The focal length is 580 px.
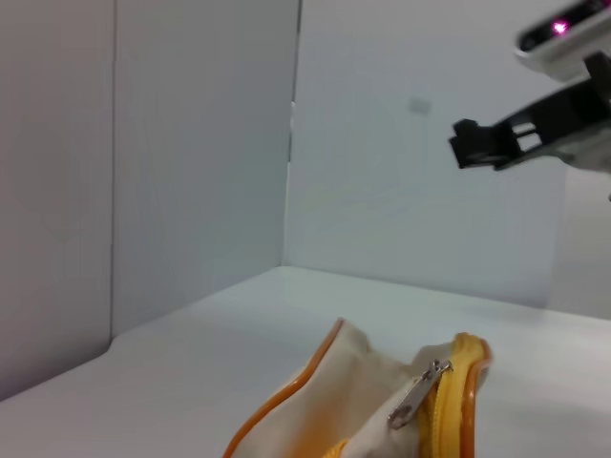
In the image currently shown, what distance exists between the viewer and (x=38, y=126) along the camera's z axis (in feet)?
1.53

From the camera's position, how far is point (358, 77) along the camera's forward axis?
2.911 ft

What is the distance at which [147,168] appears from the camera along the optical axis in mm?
605

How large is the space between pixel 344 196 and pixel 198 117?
0.31 metres

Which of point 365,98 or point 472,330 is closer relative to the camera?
point 472,330

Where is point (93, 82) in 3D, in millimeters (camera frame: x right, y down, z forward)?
(-182, -132, 518)

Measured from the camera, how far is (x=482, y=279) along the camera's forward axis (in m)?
0.85

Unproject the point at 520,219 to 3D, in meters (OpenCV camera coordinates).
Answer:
(0.311, -0.016, 0.822)

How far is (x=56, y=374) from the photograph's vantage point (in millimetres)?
515

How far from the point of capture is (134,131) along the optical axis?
1.895 feet

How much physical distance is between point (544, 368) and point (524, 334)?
106 millimetres

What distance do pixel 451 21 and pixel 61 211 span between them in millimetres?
599

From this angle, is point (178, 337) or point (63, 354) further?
point (178, 337)

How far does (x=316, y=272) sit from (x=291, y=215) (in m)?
0.10

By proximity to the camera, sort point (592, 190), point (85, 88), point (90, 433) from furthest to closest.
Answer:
point (592, 190), point (85, 88), point (90, 433)

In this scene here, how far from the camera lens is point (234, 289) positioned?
800mm

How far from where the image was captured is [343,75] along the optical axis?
896 mm

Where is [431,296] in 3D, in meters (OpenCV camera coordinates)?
(0.189, 0.093, 0.834)

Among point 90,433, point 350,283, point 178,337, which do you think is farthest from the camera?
point 350,283

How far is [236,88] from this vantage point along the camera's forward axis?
0.76 m

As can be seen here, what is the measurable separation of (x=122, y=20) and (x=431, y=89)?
1.533 ft

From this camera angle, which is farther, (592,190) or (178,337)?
(592,190)

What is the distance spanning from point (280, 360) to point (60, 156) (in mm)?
272
